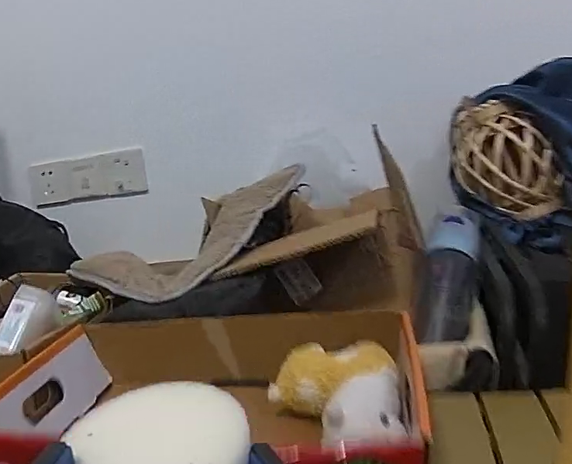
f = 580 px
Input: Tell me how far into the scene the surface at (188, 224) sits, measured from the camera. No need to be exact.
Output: ~110cm
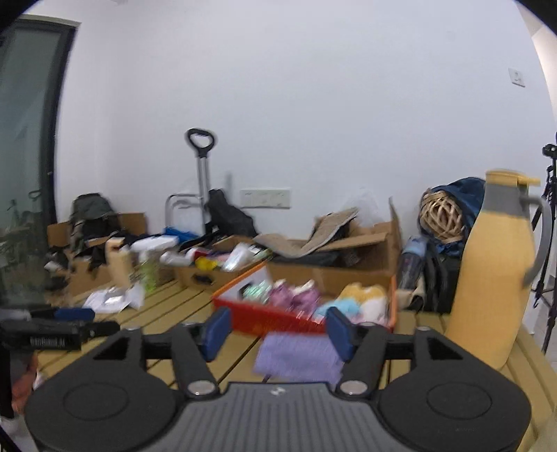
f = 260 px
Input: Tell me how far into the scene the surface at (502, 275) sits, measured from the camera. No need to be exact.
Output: ~26cm
